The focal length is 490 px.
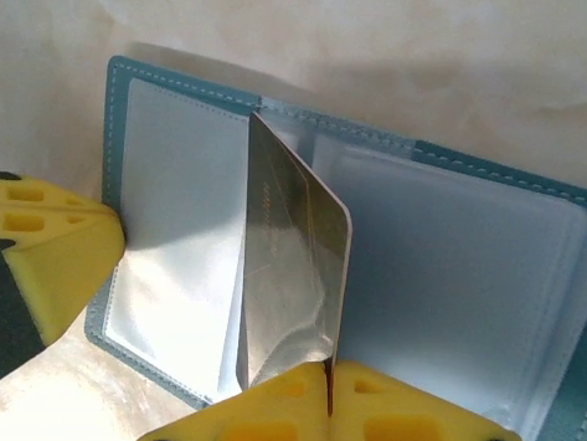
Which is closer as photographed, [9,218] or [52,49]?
[9,218]

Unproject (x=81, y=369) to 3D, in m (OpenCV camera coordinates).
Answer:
(-0.083, 0.058, 0.197)

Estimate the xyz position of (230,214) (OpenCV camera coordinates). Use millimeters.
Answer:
(-19, -2, 149)

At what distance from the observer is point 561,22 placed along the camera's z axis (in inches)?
3.94

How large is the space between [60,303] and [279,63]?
0.09m

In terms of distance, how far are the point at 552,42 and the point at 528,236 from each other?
0.141 feet

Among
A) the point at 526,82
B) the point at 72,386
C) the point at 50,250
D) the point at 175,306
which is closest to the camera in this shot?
the point at 526,82

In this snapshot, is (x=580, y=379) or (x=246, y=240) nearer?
(x=580, y=379)

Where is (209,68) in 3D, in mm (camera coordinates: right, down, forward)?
(-25, -46, 147)

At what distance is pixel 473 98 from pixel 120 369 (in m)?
0.15

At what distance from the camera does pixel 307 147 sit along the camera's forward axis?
13.2 centimetres

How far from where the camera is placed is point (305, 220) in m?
0.11

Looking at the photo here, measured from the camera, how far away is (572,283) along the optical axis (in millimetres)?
103

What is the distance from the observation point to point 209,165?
150mm

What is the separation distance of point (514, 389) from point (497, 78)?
2.90 inches

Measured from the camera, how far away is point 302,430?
0.07m

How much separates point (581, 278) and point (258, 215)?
79 millimetres

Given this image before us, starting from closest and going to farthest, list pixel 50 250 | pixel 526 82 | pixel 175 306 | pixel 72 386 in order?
pixel 526 82 → pixel 50 250 → pixel 175 306 → pixel 72 386

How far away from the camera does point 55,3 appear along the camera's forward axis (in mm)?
175

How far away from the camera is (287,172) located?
11.3 centimetres

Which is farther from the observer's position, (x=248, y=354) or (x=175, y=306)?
(x=175, y=306)

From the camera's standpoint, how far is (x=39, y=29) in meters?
0.18

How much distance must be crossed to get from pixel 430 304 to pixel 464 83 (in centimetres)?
5.5
